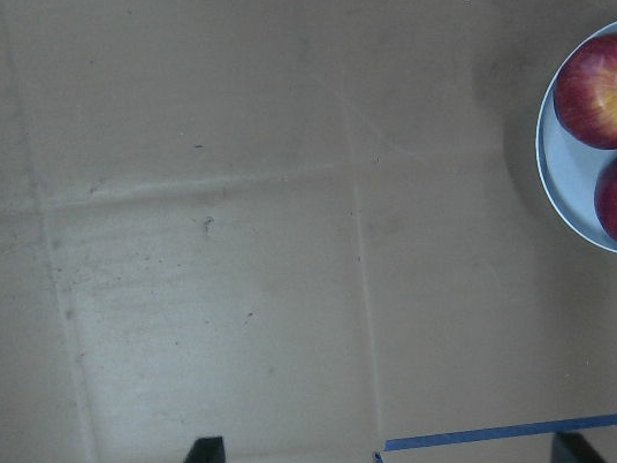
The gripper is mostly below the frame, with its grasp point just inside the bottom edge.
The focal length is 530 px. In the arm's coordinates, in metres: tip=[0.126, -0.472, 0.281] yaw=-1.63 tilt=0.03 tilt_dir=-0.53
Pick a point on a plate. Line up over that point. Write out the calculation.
Plate: pixel (569, 165)
Where the gripper would land: (357, 301)
Gap right in the picture ≈ 0.168 m
Gap up in the picture ≈ 0.106 m
Picture right, in the arm's axes = (cos(yaw), sin(yaw)) = (cos(-1.63), sin(-1.63)) = (-0.059, -0.998)
Picture up, in the arm's axes = (-sin(yaw), cos(yaw)) = (0.998, -0.059)
Move = gap right × picture right + gap up × picture up = 0.168 × (-0.059, -0.998) + 0.106 × (0.998, -0.059) = (0.096, -0.174) m
New position = tip + move = (0.126, -0.472) + (0.096, -0.174) = (0.222, -0.646) m
Distance to move = √(0.096² + (-0.174)²) = 0.199 m
Lined up before moving (within 0.02 m)? 0.199 ≥ 0.02, so no
